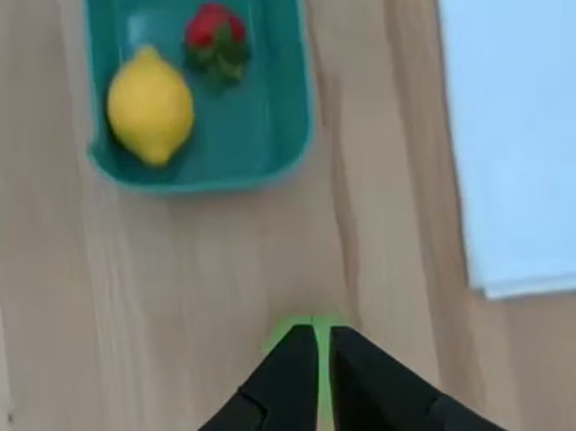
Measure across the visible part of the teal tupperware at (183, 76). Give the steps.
Real size ≈ 11.2 cm
Edge pixels: (91, 81), (307, 71)
Size in the image = √((307 - 91)² + (81 - 71)²) = 216 px
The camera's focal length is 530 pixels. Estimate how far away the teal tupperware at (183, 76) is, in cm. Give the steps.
Distance from the camera = focal length × real size / size in the image = 530 × 11.2 / 216 = 27.5 cm
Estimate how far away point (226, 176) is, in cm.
29.4
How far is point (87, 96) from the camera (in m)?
0.29
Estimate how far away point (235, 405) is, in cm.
7.2
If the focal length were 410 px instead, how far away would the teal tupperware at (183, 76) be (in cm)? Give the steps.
Distance from the camera = focal length × real size / size in the image = 410 × 11.2 / 216 = 21.3 cm
